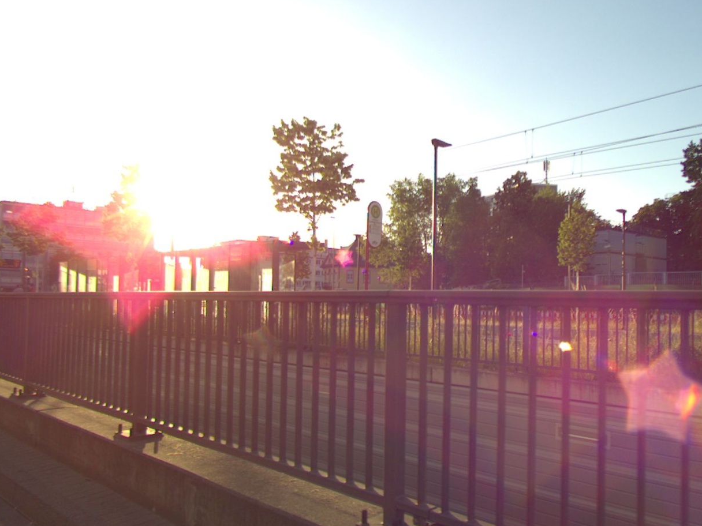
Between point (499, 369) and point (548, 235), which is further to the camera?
point (548, 235)

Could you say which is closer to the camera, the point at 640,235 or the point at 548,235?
the point at 548,235

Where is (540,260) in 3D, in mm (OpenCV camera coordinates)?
(21478, -212, 63548)

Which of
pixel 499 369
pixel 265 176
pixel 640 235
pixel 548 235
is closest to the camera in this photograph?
pixel 499 369

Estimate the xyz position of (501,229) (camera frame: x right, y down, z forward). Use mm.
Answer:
(19199, -4213, 71761)

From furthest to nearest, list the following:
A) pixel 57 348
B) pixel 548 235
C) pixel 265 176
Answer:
pixel 548 235 > pixel 265 176 > pixel 57 348

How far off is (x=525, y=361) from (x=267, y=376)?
5.45 metres

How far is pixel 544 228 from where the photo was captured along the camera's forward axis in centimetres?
6299

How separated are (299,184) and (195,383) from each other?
5137mm

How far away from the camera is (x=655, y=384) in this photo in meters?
6.80

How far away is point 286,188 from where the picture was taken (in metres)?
13.4

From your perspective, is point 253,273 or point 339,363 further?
point 253,273

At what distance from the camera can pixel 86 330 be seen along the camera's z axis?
15.9 feet

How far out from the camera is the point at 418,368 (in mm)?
9003

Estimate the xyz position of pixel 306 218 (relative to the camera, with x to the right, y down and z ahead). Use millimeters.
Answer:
(-1033, -1038, 13978)

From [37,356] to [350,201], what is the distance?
8465mm

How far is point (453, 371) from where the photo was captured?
8.42 metres

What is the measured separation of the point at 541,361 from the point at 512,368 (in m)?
0.43

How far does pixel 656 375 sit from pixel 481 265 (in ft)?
238

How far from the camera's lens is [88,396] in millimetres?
18535

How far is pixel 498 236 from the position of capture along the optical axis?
73.6 metres

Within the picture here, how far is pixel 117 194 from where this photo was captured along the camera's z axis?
67.7 ft

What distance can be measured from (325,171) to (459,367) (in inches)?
236
